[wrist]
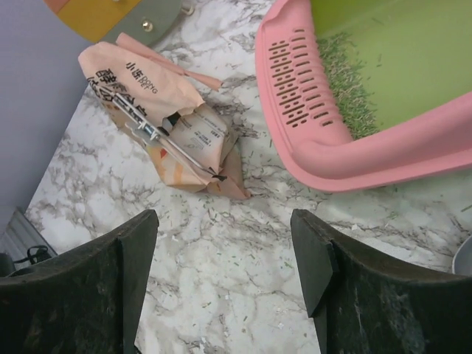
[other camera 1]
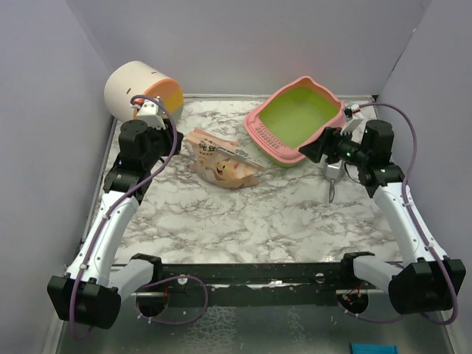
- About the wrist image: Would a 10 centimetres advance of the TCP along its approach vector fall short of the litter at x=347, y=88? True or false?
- true
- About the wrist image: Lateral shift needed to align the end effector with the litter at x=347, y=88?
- right 15.6 centimetres
